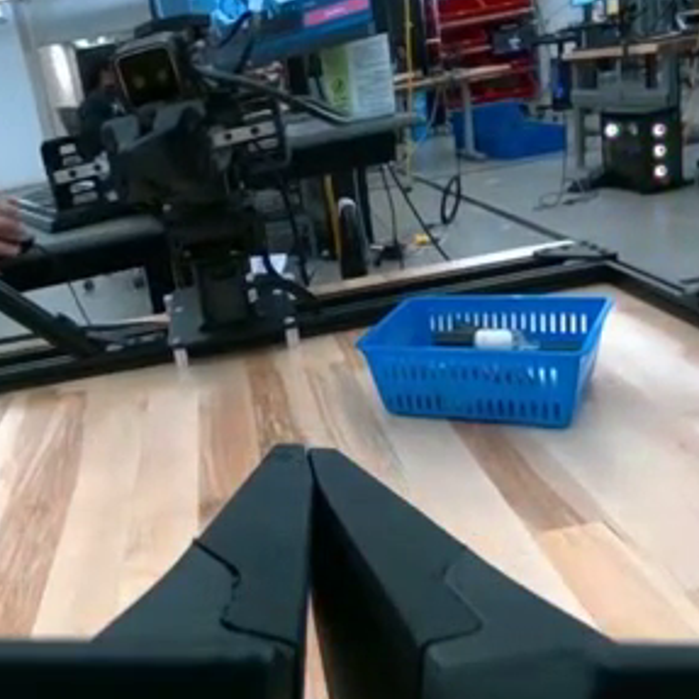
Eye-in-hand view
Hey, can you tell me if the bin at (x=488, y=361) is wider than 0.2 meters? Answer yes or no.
no
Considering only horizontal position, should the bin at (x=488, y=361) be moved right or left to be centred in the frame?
left
